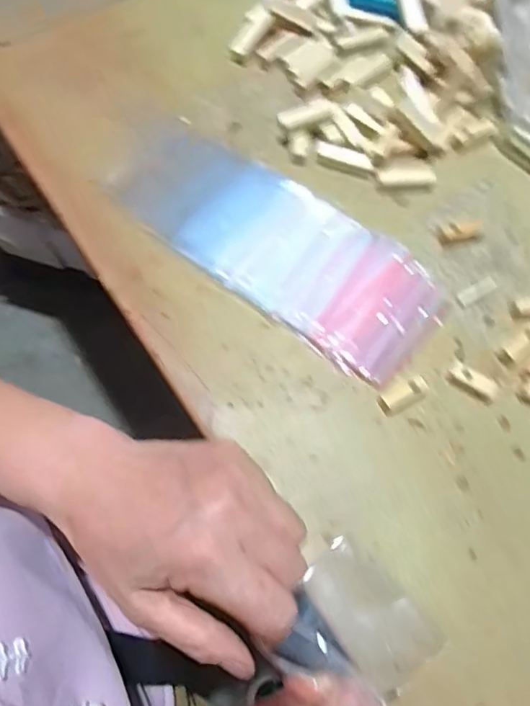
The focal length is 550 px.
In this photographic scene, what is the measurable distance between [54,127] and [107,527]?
1.057 feet

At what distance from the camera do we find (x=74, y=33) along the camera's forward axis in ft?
1.55

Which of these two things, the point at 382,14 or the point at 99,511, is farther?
the point at 382,14

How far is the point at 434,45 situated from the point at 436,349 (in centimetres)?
23.1

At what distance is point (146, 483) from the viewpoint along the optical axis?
24.6 cm

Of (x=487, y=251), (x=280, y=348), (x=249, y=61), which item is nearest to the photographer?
(x=280, y=348)

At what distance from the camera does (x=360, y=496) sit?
0.33 metres

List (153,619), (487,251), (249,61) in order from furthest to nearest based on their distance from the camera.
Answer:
(249,61), (487,251), (153,619)

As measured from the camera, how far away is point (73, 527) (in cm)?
25.0

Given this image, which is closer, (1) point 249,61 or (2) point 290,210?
(2) point 290,210

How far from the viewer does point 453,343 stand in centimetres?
37.1

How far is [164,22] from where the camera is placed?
1.569 feet

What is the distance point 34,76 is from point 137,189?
0.431ft

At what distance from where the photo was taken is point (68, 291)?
1.29 m

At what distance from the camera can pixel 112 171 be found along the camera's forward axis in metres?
0.42

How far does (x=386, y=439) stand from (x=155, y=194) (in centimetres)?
23.8

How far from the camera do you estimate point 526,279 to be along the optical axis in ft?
1.30

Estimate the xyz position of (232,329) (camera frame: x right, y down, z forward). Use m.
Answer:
(-0.022, -0.013, 0.368)

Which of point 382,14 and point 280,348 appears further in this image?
point 382,14

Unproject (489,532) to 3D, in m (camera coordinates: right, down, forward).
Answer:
(0.137, 0.110, 0.323)

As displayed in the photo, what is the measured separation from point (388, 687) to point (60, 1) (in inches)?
21.83

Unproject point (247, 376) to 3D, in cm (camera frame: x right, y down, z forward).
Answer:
(-1.1, 1.7, 35.4)

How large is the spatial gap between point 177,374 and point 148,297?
61 millimetres
